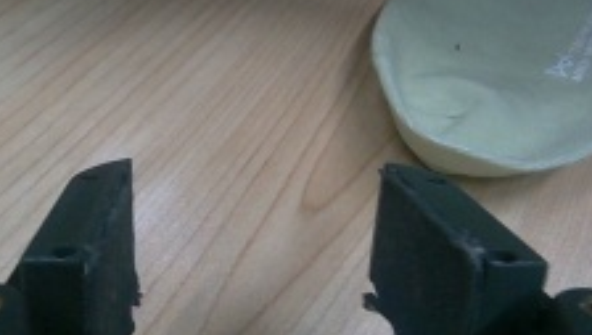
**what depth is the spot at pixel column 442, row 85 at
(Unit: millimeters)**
177

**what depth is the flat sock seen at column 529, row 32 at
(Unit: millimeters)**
203

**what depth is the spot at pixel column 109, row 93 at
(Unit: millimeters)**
156

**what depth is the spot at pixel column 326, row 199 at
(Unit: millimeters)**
150

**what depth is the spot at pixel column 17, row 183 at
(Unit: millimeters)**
133

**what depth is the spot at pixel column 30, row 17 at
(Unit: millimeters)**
167

